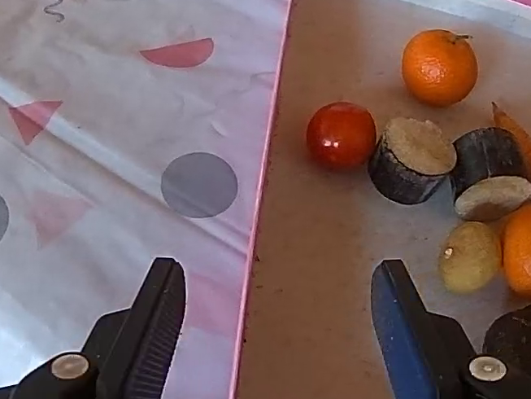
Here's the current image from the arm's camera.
[request] Which of the red tomato near (x=341, y=134) or the small yellowish fruit near (x=471, y=246) would a wiper moving downward from the image's top border reach sooner?
[reply] the red tomato
[request] If the red tomato near (x=341, y=134) got shoved toward the small yellowish fruit near (x=471, y=246), would it move to the right from the camera's view?
[reply] yes
[request] If a robot correctly reported which side of the small yellowish fruit near (x=471, y=246) the red tomato near (x=341, y=134) is on, what did it report, right or left?
[reply] left
